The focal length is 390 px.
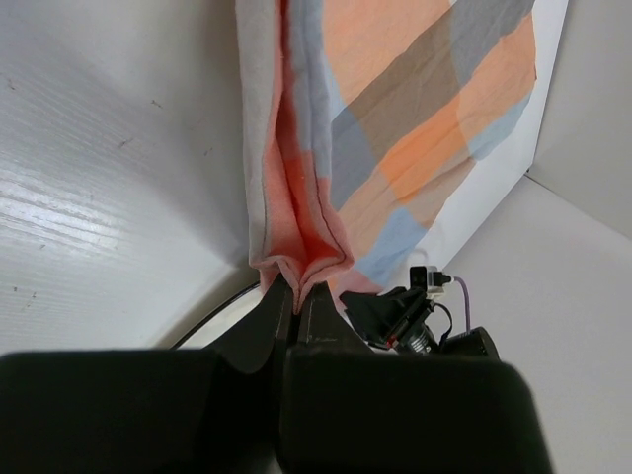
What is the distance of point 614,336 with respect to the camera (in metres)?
0.795

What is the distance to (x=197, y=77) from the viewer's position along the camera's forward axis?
0.202m

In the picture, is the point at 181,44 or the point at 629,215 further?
the point at 629,215

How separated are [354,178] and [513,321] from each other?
0.712 metres

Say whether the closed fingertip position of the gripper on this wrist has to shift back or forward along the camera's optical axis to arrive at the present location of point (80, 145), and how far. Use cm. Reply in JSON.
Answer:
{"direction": "forward", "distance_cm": 3.4}

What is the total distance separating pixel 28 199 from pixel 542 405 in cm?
96.0

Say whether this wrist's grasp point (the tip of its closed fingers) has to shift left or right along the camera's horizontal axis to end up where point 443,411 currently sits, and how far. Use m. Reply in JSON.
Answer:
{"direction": "right", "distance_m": 0.016}

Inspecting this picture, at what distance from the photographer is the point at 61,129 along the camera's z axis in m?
0.174

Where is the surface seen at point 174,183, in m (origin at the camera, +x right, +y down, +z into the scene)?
(-0.086, -0.035, 0.234)

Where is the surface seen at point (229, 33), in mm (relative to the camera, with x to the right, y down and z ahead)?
(-45, -107, 198)

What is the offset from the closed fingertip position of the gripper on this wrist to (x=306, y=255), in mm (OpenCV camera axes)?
(2, -11, 6)

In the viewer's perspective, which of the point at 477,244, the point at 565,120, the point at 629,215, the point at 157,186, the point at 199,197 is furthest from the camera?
the point at 477,244

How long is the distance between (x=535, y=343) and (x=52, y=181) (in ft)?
3.079

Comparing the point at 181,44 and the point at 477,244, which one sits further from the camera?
the point at 477,244

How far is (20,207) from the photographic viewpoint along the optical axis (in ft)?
0.597

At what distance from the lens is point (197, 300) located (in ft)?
1.065

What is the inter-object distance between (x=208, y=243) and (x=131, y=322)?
0.082 meters

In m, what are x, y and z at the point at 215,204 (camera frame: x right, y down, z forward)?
(-0.069, -0.025, 0.268)

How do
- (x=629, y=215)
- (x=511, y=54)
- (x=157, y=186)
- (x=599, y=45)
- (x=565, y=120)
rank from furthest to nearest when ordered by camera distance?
(x=629, y=215), (x=565, y=120), (x=599, y=45), (x=511, y=54), (x=157, y=186)

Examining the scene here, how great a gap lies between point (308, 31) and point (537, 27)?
0.413 meters

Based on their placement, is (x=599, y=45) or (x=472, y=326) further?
(x=472, y=326)

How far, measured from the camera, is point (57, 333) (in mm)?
244

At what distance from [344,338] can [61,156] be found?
0.169m

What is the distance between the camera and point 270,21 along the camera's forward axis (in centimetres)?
16.7

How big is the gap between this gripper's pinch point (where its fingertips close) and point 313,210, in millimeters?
29

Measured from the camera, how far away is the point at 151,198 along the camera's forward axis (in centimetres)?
23.0

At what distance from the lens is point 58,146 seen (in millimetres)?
177
